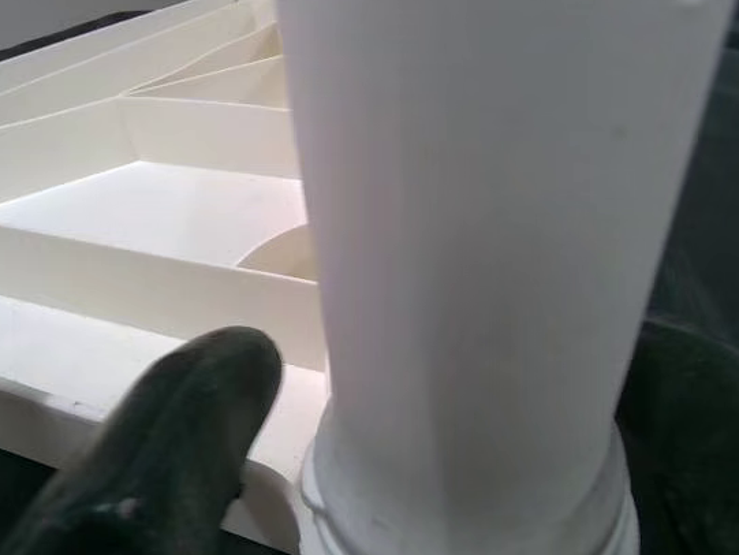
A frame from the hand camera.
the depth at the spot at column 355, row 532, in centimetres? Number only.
7
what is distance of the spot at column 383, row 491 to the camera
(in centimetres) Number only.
7
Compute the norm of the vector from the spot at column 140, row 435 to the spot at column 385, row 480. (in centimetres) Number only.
3
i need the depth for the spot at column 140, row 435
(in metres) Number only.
0.06
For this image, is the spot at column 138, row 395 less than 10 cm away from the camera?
yes
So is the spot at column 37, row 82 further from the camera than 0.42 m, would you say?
no
